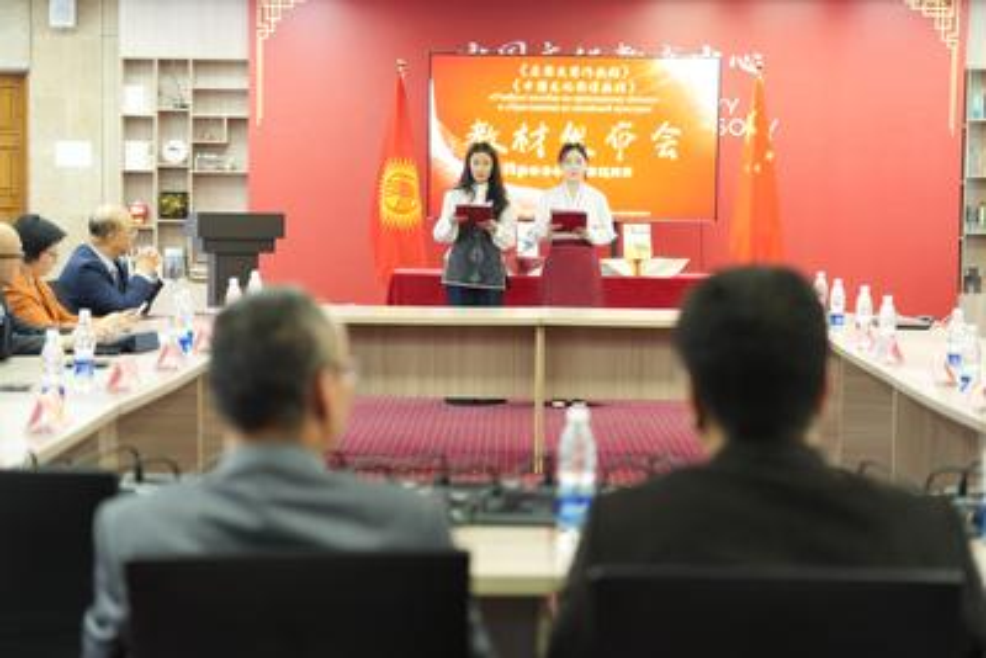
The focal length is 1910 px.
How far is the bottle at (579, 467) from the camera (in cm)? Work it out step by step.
Edge pixels: (576, 403), (576, 529)
True size ≈ 21.5 cm
Size in the image = 529 - 403 = 126 px
Depth = focal length * true size / size in the image = 1910 * 21.5 / 126 = 325.9 cm
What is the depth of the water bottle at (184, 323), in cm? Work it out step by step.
Edge pixels: (183, 283), (185, 354)
True size ≈ 25.3 cm
Size in the image = sqrt((185 - 183)^2 + (354 - 283)^2) = 71 px
Depth = focal length * true size / size in the image = 1910 * 25.3 / 71 = 680.6 cm
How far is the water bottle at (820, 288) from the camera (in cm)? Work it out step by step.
Edge pixels: (819, 270), (826, 307)
True size ≈ 17.7 cm
Size in the image = sqrt((826 - 819)^2 + (307 - 270)^2) = 38 px
Depth = focal length * true size / size in the image = 1910 * 17.7 / 38 = 889.7 cm
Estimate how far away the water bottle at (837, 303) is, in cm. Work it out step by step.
Edge pixels: (839, 278), (835, 329)
True size ≈ 21.9 cm
Size in the image = sqrt((839 - 835)^2 + (329 - 278)^2) = 51 px
Depth = focal length * true size / size in the image = 1910 * 21.9 / 51 = 820.2 cm
